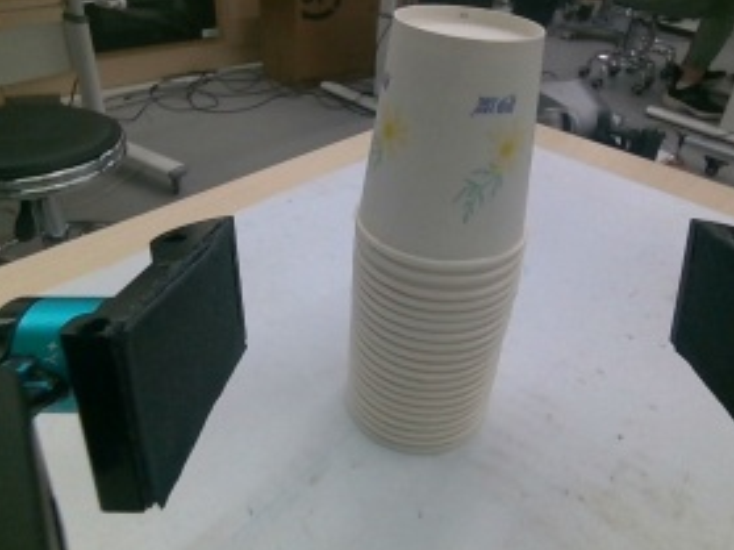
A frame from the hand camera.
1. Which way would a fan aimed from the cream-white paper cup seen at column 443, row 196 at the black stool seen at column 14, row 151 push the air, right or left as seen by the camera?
left
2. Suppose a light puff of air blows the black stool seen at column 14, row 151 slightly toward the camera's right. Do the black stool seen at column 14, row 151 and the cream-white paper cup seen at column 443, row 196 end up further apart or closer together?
closer together
